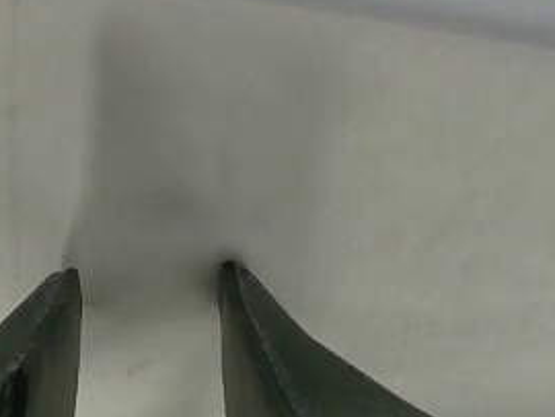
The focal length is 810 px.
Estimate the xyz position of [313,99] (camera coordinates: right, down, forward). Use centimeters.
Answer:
(0.6, -1.9, 13.9)

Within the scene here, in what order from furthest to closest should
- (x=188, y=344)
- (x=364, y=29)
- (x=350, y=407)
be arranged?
1. (x=188, y=344)
2. (x=364, y=29)
3. (x=350, y=407)

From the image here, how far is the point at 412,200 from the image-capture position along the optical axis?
147 millimetres

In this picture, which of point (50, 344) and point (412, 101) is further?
point (412, 101)

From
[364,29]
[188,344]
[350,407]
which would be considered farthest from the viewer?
[188,344]

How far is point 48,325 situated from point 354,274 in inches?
2.49

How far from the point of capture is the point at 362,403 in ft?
0.296

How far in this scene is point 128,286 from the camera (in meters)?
0.154

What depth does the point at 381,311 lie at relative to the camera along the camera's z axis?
15.7 centimetres

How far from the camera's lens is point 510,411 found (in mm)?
166

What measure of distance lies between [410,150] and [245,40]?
0.034 m

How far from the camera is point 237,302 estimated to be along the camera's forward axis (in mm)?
129

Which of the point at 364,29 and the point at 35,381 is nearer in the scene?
the point at 35,381

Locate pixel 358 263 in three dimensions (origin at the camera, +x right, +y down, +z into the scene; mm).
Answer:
(14, 10, 153)

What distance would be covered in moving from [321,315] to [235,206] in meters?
0.028

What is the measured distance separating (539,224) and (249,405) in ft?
0.224

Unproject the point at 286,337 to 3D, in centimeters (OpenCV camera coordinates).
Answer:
(0.1, 1.7, 11.1)

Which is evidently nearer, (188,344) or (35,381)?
(35,381)

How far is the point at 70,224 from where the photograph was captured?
14.9 centimetres

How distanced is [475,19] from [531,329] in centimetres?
6.0

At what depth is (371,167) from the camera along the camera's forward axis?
14.5 cm

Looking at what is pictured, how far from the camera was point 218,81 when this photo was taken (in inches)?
5.42
